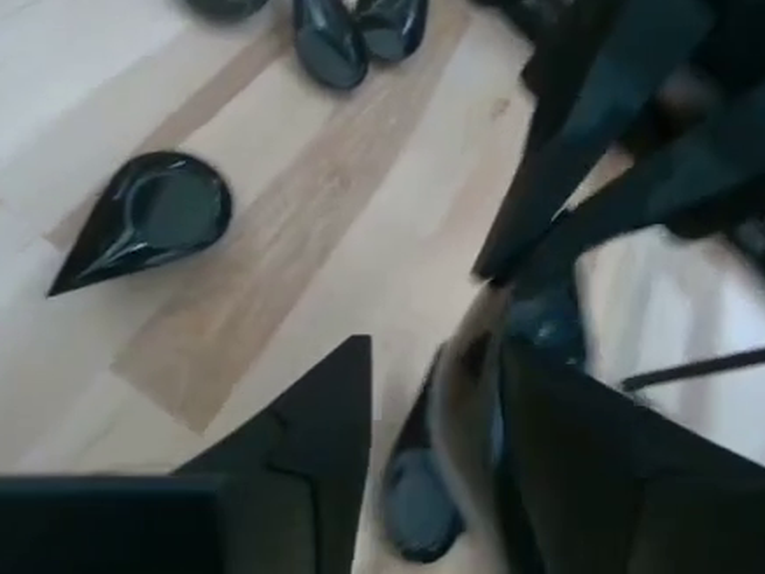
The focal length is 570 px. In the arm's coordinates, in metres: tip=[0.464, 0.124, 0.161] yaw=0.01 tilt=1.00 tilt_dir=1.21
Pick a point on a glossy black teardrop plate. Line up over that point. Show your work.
Glossy black teardrop plate: pixel (161, 212)
Spot straight below the gripper: (215, 482)
Gap right in the picture ≈ -0.044 m
Gap up in the picture ≈ 0.103 m
Picture right, in the arm's axes = (cos(yaw), sin(yaw)) = (cos(0.01), sin(0.01)) = (1.000, 0.010)
Picture up, in the arm's axes = (-sin(yaw), cos(yaw)) = (-0.010, 1.000)
Move = gap right × picture right + gap up × picture up = -0.044 × (1.000, 0.010) + 0.103 × (-0.010, 1.000) = (-0.045, 0.103) m
Target = tip + move = (0.464, 0.124) + (-0.045, 0.103) = (0.419, 0.227) m
Distance to move = √((-0.045)² + 0.103²) = 0.112 m
Lined up before the move (within 0.02 m)? 0.112 ≥ 0.02, so no
